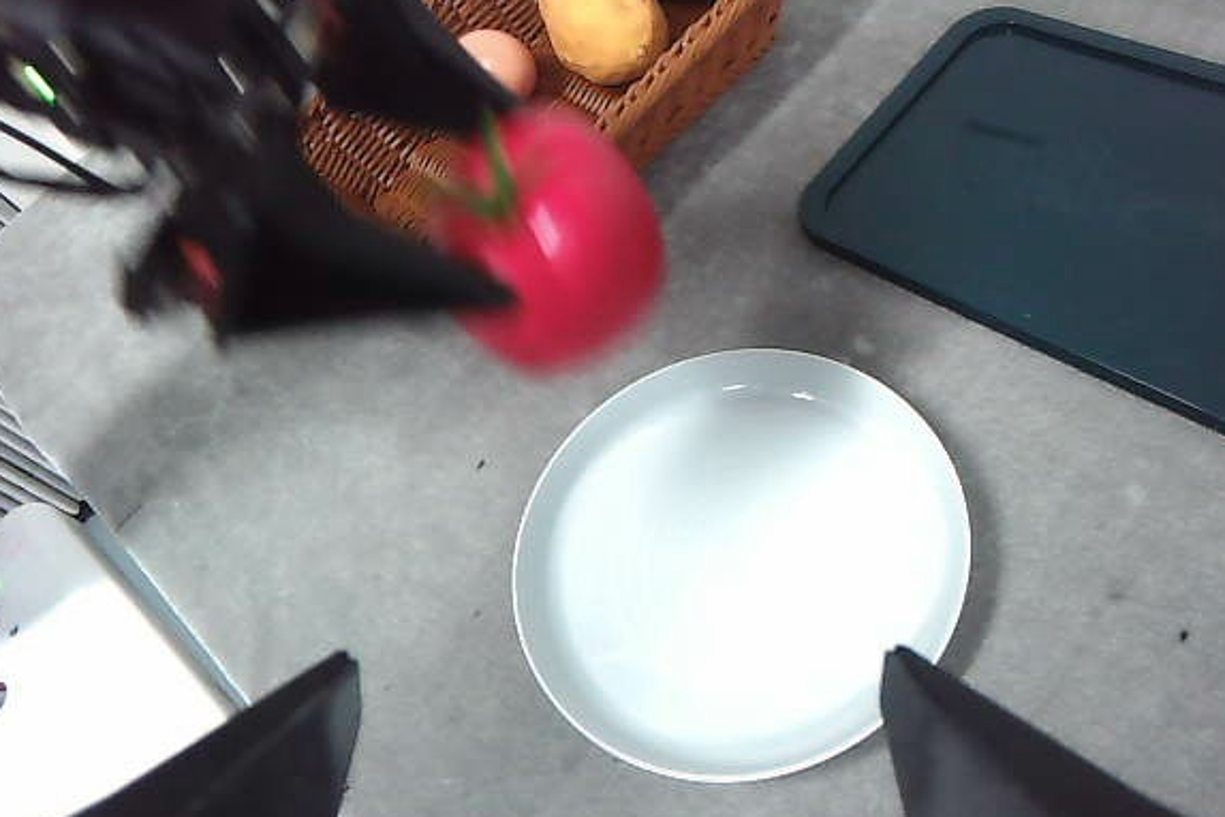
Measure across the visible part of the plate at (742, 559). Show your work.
Real size ≈ 18.3 cm
Edge pixels: (587, 736), (891, 389)
Apparent size = √((891 - 587)² + (736 - 389)²) = 461 px
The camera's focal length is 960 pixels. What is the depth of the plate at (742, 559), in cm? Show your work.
Distance from the camera = focal length · real size / apparent size = 960 · 18.3 / 461 = 38.1 cm
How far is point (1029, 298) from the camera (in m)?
0.408
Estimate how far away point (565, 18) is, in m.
0.513
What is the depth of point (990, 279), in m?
0.419
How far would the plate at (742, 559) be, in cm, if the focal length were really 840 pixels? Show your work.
Distance from the camera = focal length · real size / apparent size = 840 · 18.3 / 461 = 33.3 cm
